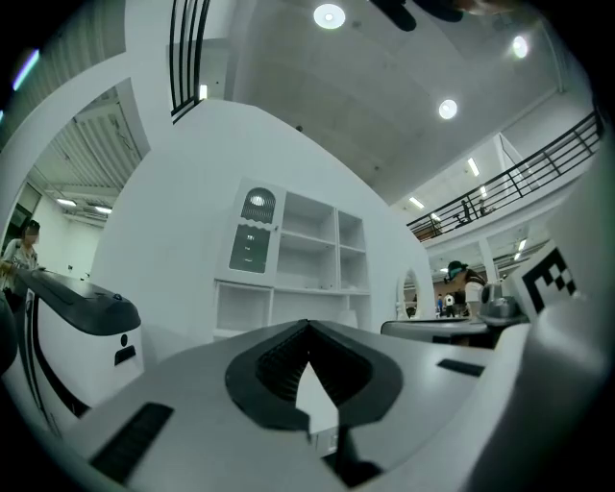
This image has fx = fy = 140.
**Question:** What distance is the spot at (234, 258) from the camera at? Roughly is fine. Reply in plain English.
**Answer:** The spot at (234, 258) sits about 68 cm away.

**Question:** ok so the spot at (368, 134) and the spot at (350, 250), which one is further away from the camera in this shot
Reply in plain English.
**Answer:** The spot at (368, 134) is further.

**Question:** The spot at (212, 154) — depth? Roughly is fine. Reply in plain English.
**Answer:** 110 cm from the camera.

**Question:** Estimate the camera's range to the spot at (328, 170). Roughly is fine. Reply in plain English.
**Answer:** 166 cm from the camera.

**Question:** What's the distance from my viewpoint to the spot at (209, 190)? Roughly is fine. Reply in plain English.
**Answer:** Estimated at 99 cm.

